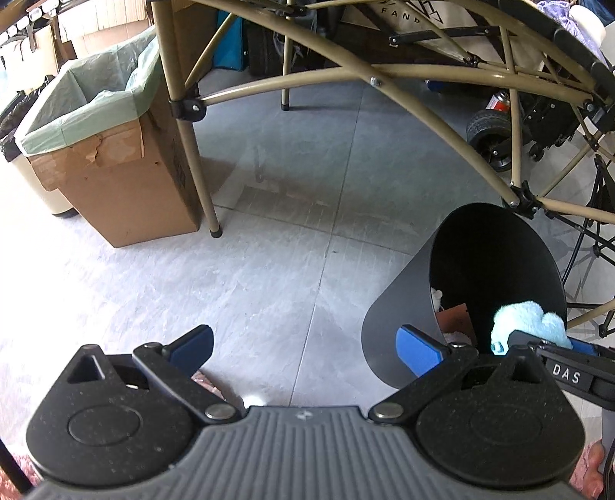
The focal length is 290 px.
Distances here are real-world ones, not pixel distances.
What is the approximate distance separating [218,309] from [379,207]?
1.292ft

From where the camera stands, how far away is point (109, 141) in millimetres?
277

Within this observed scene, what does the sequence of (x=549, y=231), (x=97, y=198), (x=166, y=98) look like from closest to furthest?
(x=166, y=98)
(x=97, y=198)
(x=549, y=231)

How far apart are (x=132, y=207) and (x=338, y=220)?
401 mm

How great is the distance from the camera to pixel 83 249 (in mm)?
512

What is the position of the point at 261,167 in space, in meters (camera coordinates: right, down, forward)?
(-0.103, -0.204, 0.631)

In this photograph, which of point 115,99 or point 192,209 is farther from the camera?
point 192,209

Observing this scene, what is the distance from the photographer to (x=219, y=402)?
0.063m

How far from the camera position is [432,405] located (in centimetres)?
5.7

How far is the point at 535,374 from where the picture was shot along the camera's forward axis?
0.218 feet

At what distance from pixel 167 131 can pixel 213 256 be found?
0.839 ft

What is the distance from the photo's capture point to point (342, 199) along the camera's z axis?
24.08 inches

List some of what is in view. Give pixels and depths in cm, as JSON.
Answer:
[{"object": "bag-lined cardboard box", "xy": [115, 192], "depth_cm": 37.9}]

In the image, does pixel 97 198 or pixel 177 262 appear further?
pixel 177 262

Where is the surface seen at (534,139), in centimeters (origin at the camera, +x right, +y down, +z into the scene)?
(79.9, -41.3, 70.5)

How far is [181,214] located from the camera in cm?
48.7

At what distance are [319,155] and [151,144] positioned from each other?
16.65 inches

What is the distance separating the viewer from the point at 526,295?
312mm
